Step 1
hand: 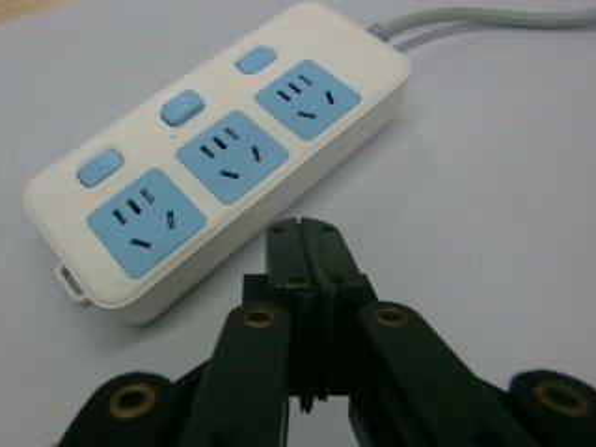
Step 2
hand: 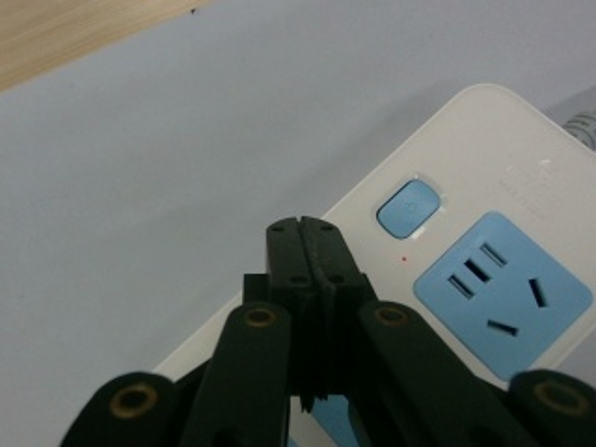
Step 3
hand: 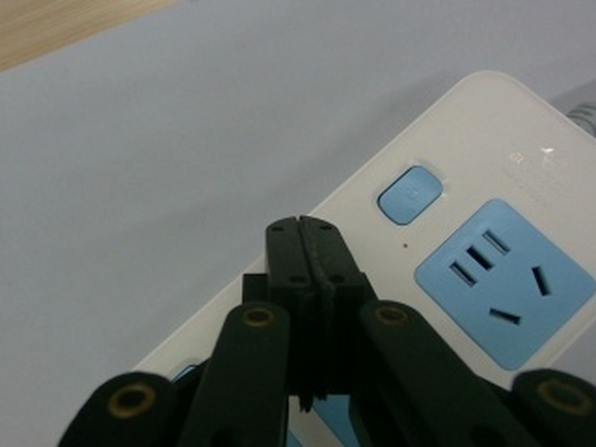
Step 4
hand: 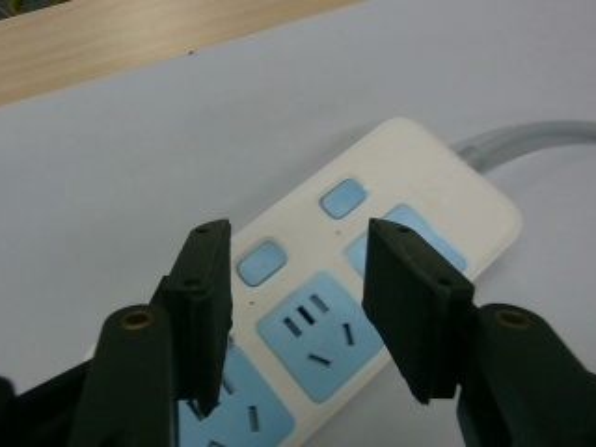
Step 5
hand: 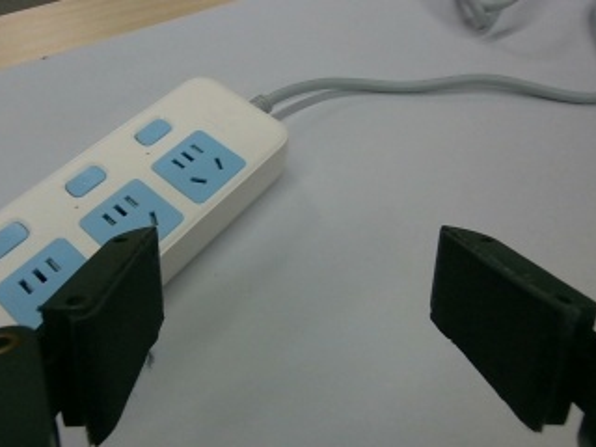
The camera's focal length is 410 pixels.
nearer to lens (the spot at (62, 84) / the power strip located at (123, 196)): the power strip located at (123, 196)
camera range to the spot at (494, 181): 9.9 inches
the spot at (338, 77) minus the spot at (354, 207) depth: 1.7 inches
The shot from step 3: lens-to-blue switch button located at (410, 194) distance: 4.6 inches
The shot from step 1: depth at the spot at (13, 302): 6.3 inches
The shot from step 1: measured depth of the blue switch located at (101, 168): 6.1 inches
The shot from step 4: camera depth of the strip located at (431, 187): 6.5 inches
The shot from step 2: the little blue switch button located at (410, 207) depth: 4.7 inches
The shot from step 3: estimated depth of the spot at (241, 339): 2.5 inches
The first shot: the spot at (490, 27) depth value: 9.3 inches
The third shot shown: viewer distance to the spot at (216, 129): 6.3 inches
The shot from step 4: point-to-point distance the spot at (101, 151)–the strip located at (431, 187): 6.3 inches
